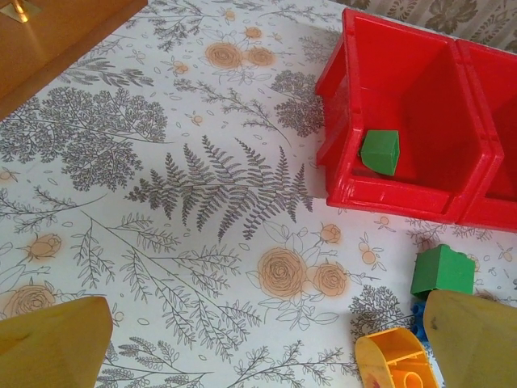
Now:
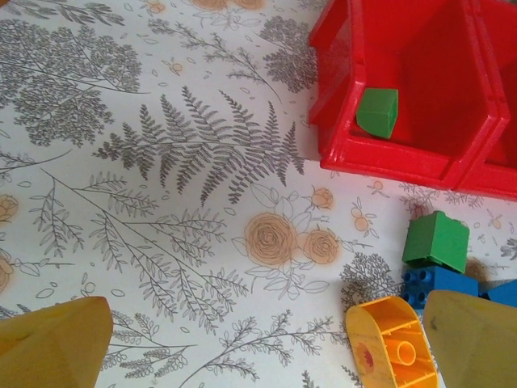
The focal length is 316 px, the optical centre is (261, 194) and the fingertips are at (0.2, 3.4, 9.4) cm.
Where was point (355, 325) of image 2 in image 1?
[364, 356]
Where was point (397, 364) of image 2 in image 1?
out of view
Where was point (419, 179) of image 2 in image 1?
[422, 214]
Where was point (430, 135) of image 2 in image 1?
[432, 172]
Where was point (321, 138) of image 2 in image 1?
[328, 178]
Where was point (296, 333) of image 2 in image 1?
[307, 363]
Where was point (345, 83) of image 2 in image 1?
[346, 129]
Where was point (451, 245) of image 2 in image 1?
[457, 277]
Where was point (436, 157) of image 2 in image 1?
[437, 193]
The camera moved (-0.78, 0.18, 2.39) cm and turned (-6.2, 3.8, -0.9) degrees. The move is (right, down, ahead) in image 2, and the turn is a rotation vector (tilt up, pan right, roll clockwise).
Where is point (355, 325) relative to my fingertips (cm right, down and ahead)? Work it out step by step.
Match in image 1: (364, 356)
Lens distortion: small
Without the rotation = (364, 356) rotated by (6.2, -3.8, 0.9) degrees = (335, 314)
Disparity in x = 335 − 355 = -20 px
Pixels from centre = 335 − 261 = 74 px
Depth = (focal length × move right − pixels from centre × move ahead) ÷ disparity = (316 × (-0.78) − 74 × 2.39) ÷ (-20) = (-246.48 − 176.86) ÷ (-20) = -423.34 ÷ (-20) = 21.2 cm
Right of the camera ≈ 6.4 cm
Down from the camera ≈ 8.9 cm
Offset = (right, down, depth) − fingertips = (6.4, 8.9, 21.2) − (0.2, 3.4, 9.4) = (6.2, 5.5, 11.8) cm
Between the fingers? no
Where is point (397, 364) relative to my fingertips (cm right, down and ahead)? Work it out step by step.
Match in image 1: out of view, so can't triangulate
Depth ≈ 19.3 cm
Right of the camera ≈ 8.5 cm
Down from the camera ≈ 10.5 cm
Offset = (right, down, depth) − fingertips = (8.5, 10.5, 19.3) − (0.2, 3.4, 9.4) = (8.3, 7.1, 9.9) cm
Between the fingers? no
